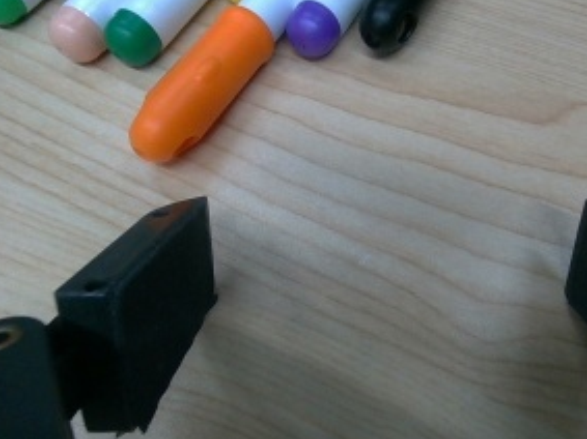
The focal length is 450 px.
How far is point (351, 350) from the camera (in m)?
0.097
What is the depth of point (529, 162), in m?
0.119
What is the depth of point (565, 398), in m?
0.092
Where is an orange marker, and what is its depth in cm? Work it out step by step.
Position in the image: (196, 92)
Edges: (208, 33), (254, 71)
Apparent size = √((254 - 208)² + (71 - 33)²) = 60 px
Real size ≈ 1.5 cm
Depth = focal length · real size / apparent size = 450 · 1.5 / 60 = 11.2 cm
